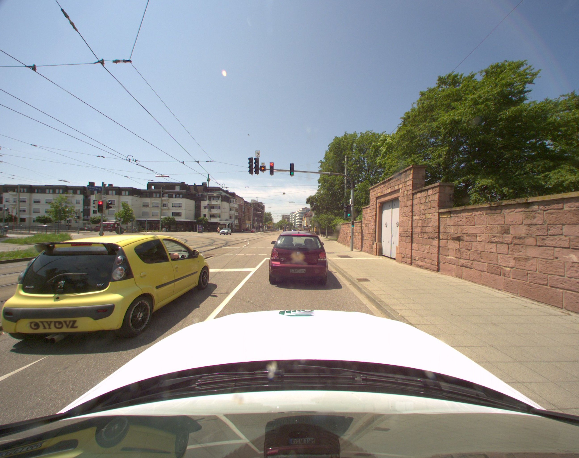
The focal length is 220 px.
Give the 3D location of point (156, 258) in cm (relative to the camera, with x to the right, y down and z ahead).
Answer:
(-248, 54, 392)

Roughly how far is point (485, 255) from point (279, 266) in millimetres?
5006

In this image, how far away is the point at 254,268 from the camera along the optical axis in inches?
320

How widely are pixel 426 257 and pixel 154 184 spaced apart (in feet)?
260

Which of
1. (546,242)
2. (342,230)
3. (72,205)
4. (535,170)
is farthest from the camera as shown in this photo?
(72,205)

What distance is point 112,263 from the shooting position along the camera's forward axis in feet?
10.1

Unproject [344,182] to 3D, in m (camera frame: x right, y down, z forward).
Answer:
(5.86, -5.06, 24.75)

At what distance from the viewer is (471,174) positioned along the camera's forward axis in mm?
13962

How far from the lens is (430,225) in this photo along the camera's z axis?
730 centimetres

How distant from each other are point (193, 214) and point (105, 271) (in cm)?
7449

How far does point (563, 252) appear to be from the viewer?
3706mm

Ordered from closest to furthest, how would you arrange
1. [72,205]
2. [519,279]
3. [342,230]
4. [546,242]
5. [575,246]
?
[575,246] < [546,242] < [519,279] < [342,230] < [72,205]

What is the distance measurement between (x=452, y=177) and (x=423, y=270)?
8552 mm

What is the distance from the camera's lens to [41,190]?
62000mm

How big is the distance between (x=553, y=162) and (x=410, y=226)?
36.2 feet

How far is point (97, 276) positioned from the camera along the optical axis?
3.04 meters

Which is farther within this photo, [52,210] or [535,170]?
[52,210]

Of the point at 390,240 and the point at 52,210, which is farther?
the point at 52,210

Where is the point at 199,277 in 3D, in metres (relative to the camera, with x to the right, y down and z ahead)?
(-2.27, 1.18, 5.26)

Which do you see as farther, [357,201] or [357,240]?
[357,201]

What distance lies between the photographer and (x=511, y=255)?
4.59m

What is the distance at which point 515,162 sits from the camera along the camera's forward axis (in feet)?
45.1

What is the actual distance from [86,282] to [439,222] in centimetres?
843
